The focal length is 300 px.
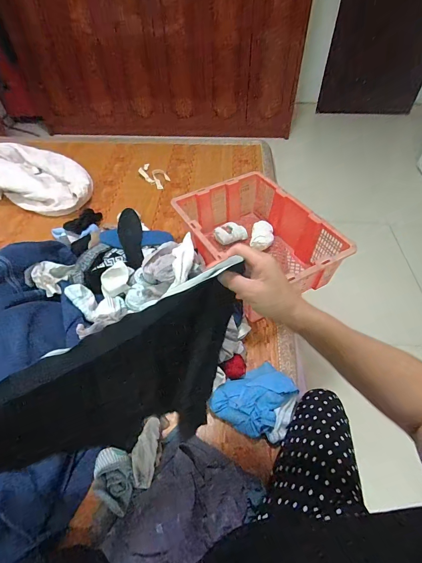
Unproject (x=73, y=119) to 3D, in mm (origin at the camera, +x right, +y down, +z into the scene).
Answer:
(-1036, -1213, 2266)

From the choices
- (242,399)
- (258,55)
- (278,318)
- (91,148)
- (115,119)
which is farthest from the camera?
(115,119)

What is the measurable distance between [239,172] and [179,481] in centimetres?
115.7

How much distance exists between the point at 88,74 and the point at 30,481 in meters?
2.39

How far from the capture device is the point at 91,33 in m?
1.90

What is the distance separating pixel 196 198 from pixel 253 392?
0.61 metres

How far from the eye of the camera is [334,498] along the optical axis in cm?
50.9

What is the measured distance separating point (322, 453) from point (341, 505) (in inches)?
3.28

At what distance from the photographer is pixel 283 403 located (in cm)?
67.4

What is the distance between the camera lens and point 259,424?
2.082ft

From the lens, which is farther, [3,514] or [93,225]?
[93,225]

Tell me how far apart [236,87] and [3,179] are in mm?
1438

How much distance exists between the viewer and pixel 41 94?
7.125ft

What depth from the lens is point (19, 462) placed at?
52.4 cm

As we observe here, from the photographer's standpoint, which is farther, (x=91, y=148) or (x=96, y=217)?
(x=91, y=148)

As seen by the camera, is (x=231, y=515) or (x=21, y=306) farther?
(x=21, y=306)

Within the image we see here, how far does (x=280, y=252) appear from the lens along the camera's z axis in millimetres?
1003

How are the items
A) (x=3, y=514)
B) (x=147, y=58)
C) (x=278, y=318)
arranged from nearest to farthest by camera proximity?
(x=278, y=318) → (x=3, y=514) → (x=147, y=58)

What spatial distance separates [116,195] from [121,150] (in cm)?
30.5

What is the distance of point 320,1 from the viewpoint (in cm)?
198.5

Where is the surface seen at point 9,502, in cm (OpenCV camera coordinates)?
(-33.4, 36.6, 49.9)

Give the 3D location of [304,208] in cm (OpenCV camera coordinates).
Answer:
(28.8, -22.5, 92.5)

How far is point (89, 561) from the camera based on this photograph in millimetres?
515
